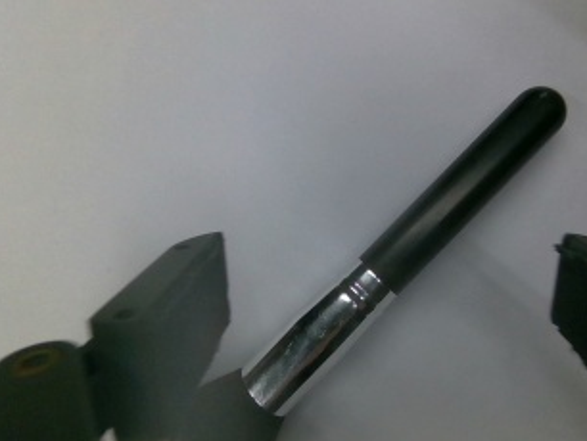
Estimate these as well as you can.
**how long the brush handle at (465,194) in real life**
76 millimeters

